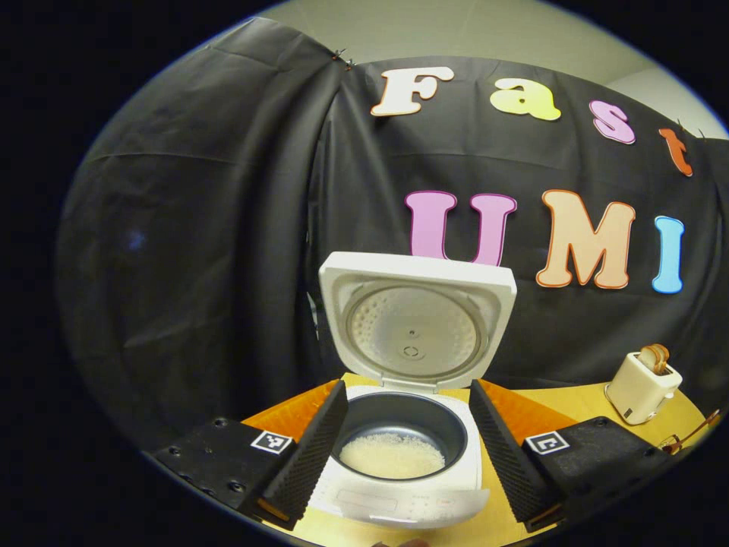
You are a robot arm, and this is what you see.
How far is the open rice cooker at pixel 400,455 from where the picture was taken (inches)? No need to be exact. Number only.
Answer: 11
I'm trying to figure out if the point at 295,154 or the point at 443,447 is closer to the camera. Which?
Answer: point at 443,447
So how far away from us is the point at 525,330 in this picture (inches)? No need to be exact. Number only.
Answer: 21
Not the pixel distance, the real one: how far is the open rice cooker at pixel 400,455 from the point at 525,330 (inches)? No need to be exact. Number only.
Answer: 20
